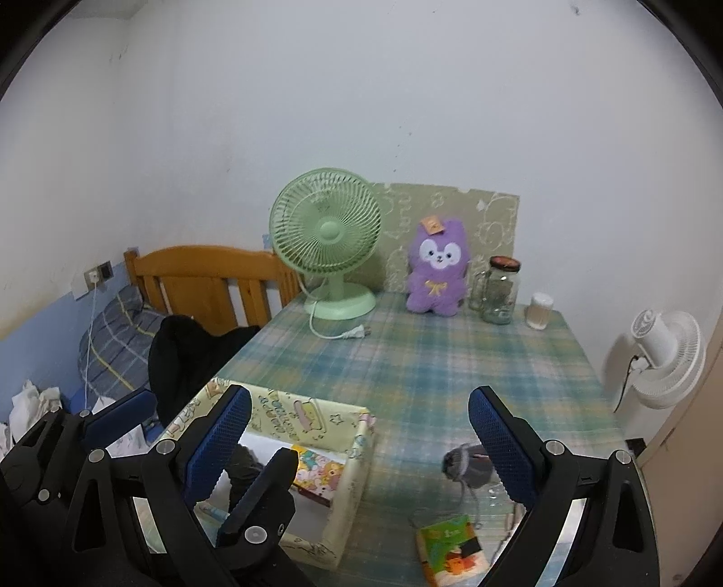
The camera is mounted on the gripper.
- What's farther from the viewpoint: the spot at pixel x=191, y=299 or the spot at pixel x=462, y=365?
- the spot at pixel x=191, y=299
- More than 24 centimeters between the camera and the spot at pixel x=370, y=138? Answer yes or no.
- yes
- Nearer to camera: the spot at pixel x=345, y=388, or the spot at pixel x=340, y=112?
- the spot at pixel x=345, y=388
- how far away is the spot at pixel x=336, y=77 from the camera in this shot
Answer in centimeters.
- about 50.0 centimeters
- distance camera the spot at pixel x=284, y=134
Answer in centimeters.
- about 60.1 centimeters
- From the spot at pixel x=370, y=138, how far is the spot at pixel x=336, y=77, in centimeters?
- about 19.3 centimeters
